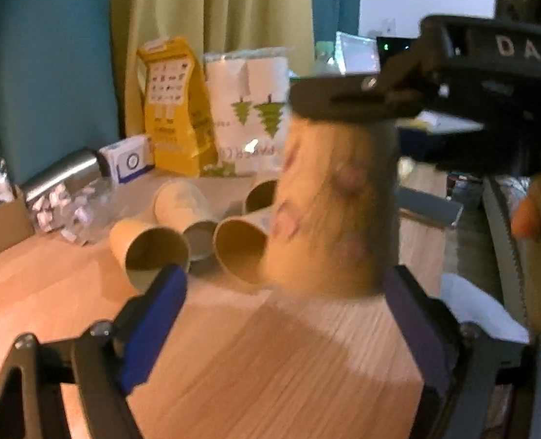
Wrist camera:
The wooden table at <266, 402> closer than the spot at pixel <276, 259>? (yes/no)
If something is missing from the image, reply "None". no
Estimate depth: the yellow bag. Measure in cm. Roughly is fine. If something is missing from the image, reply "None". ~49cm
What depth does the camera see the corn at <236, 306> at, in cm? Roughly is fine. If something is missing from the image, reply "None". None
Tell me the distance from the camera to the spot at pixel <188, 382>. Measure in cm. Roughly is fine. ~18cm
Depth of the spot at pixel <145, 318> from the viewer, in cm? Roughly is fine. ~8cm
